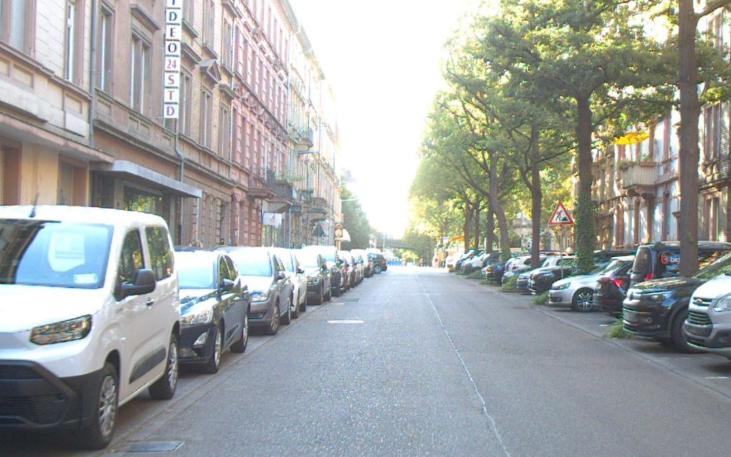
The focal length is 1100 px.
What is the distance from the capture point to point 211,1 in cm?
4259

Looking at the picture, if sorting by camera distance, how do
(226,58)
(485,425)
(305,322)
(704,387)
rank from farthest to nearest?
(226,58) > (305,322) > (704,387) > (485,425)

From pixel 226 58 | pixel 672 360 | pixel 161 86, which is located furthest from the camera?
pixel 226 58

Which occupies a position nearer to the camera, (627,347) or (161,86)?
(627,347)

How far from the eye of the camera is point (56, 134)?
22.3m

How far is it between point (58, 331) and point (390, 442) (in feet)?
8.66

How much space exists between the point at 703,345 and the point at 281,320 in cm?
802

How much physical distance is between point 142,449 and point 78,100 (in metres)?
18.5

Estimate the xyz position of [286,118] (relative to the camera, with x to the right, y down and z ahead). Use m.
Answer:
(-4.90, -6.55, 69.40)

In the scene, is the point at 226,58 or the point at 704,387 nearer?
the point at 704,387

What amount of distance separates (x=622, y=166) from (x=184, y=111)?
25.2 m

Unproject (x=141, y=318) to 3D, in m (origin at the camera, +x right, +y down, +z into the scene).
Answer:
(-1.89, 0.72, 9.47)

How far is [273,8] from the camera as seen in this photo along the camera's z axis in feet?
203

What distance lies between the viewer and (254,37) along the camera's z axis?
178 ft

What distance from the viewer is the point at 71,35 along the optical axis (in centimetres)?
2607

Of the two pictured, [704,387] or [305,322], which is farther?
[305,322]

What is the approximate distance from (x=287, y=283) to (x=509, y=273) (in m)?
27.1

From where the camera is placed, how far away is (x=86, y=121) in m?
26.8

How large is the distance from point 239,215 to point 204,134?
882cm

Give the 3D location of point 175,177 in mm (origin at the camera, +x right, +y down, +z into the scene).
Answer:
(-6204, -1579, 36564)

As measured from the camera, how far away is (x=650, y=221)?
181ft

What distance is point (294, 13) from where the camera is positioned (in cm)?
6621

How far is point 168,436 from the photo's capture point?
29.9 feet
